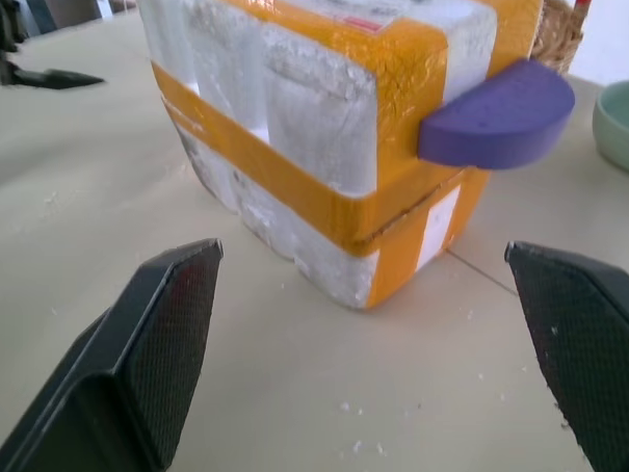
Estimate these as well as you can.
Prompt: Which lies at the greater depth: the spot at pixel 392,141 or the spot at pixel 215,92?
Response: The spot at pixel 215,92

Prompt: Let me know the depth of the spot at pixel 333,238. In meters, please.
Response: Approximately 0.257 m

Prompt: Tell me the distance from the viewpoint to the spot at pixel 324,210. In meters, please.
Response: Approximately 0.245 m

Prompt: So how far away from us is the spot at pixel 352,42 in this picture (meters)?
Response: Approximately 0.169 m

Prompt: How far does the camera sit from the spot at pixel 184,253 (meters)?
Response: Approximately 0.082 m

Prompt: Give the depth of the spot at pixel 143,326 relative to the camera. In meters, please.
Response: Approximately 0.062 m

